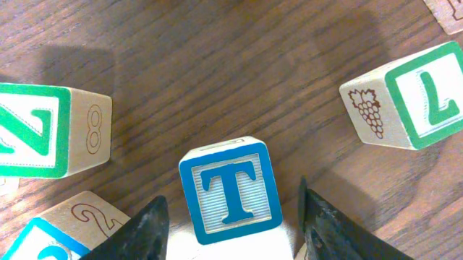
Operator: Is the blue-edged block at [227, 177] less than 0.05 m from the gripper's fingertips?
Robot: Yes.
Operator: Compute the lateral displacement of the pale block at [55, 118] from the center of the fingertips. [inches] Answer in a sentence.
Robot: I need to move sideways to line up with the pale block at [55, 118], and the move is 2.2 in to the left.
